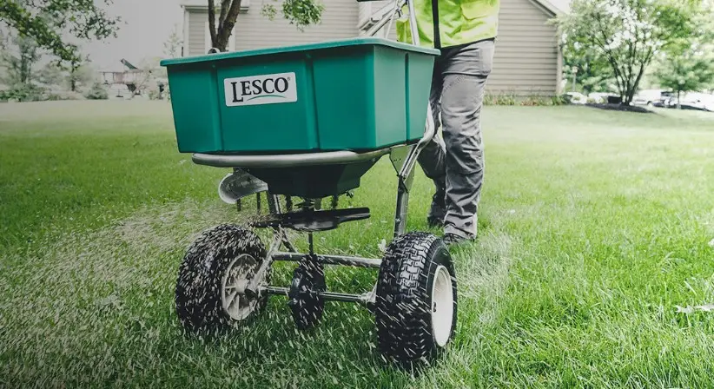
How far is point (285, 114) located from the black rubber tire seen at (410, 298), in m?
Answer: 0.54 m
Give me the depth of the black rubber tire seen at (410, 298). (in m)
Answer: 2.36 m
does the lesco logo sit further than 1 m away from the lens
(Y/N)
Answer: Y
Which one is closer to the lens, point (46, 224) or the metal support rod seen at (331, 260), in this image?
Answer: the metal support rod seen at (331, 260)
